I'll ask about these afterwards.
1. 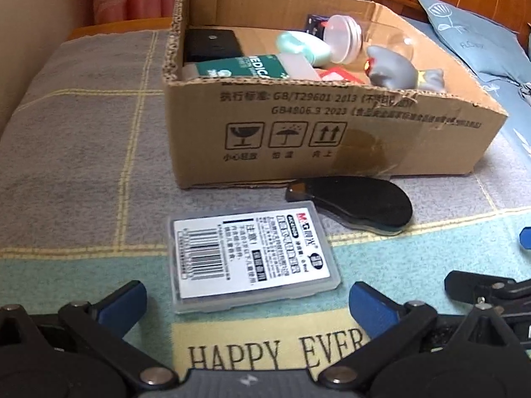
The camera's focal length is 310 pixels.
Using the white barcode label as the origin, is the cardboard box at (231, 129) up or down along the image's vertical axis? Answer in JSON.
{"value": "up"}
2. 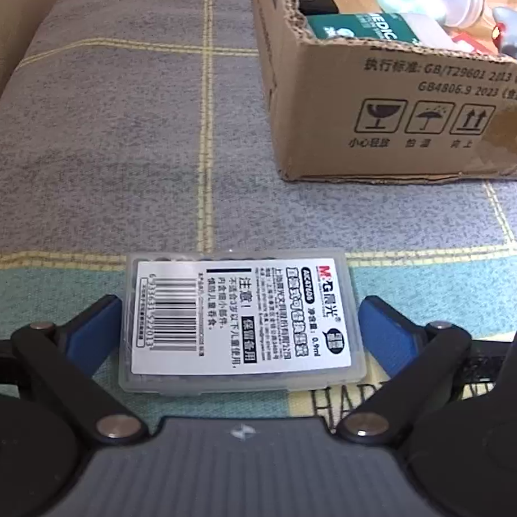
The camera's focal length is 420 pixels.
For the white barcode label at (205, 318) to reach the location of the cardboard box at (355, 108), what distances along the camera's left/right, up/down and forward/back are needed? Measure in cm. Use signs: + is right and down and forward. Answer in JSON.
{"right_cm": 6, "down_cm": -8, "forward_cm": 2}
